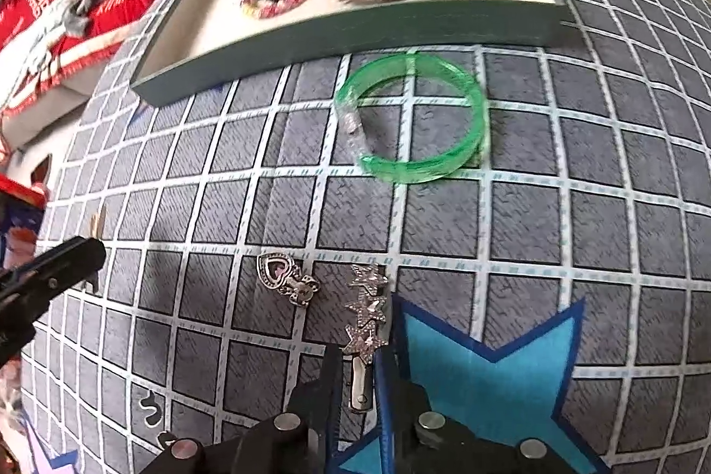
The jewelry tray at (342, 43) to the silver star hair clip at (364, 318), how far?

6 inches

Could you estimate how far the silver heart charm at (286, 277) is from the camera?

6 inches

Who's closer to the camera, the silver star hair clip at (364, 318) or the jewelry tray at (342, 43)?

the silver star hair clip

